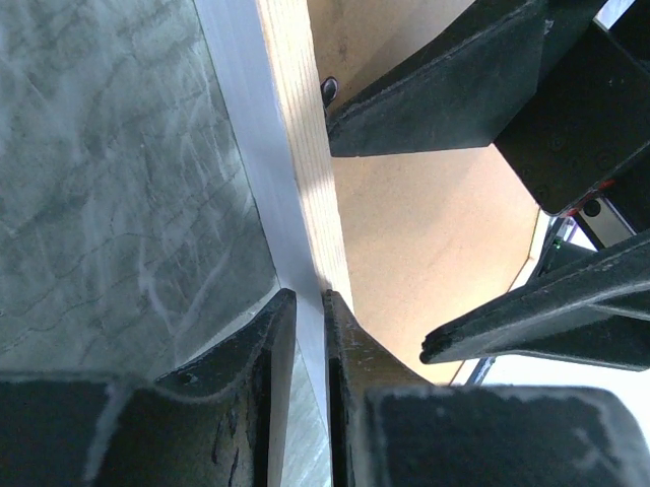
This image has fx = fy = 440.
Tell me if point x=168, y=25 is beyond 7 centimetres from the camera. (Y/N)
Y
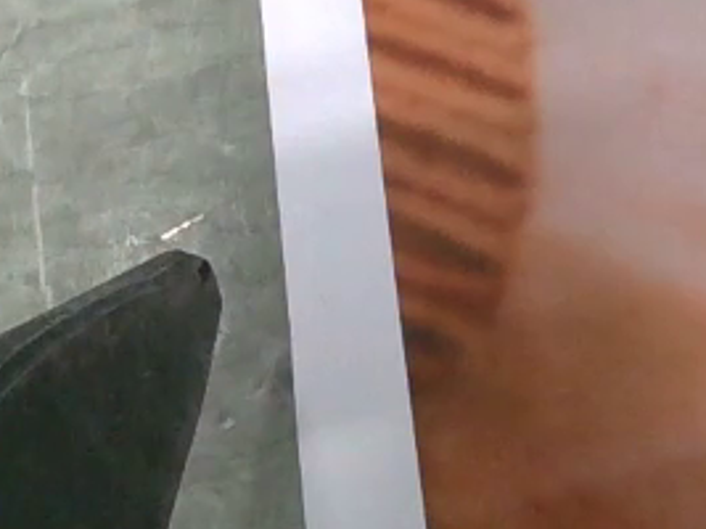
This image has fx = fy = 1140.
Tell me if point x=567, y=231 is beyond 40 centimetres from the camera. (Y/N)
N
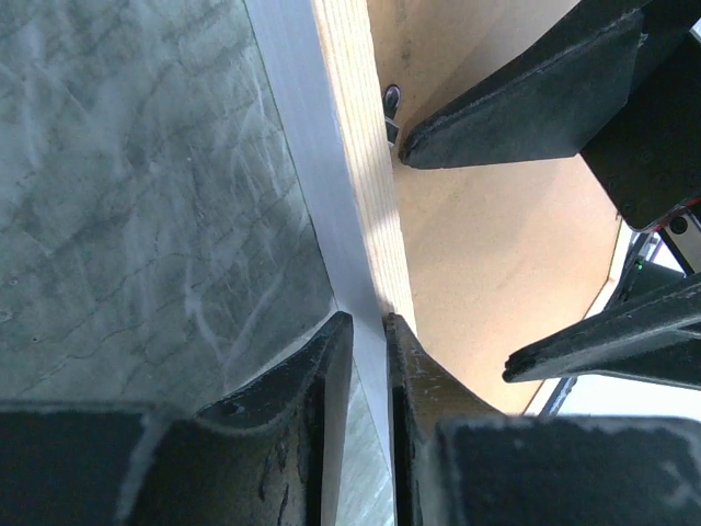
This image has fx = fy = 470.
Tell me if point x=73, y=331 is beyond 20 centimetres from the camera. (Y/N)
N
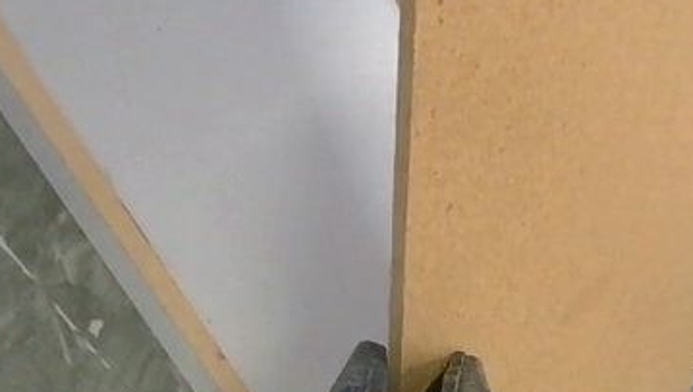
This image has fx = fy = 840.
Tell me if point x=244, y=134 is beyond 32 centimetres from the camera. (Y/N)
Y
